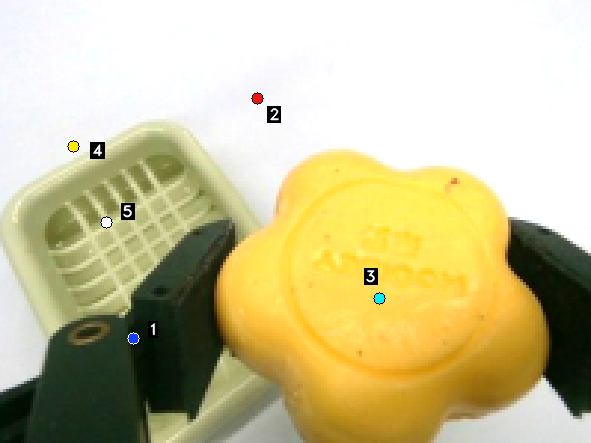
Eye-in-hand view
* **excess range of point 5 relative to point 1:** 112 millimetres
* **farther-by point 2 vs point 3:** 158 millimetres
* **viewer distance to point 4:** 213 millimetres
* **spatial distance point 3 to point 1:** 41 millimetres
